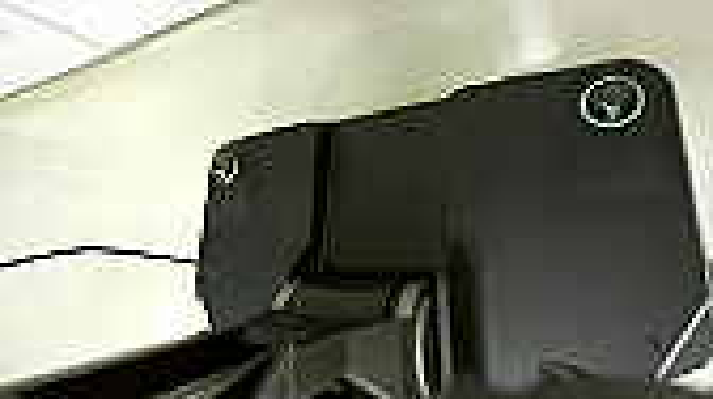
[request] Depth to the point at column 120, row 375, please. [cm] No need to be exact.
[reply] approximately 21 centimeters
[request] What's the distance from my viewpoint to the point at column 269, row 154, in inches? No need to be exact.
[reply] approximately 24 inches
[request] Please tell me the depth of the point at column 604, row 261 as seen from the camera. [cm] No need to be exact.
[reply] approximately 37 centimeters
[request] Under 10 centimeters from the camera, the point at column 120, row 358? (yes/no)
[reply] no
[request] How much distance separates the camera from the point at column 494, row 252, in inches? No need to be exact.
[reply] approximately 16 inches
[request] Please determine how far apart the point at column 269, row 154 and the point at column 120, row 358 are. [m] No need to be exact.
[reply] approximately 0.42 meters
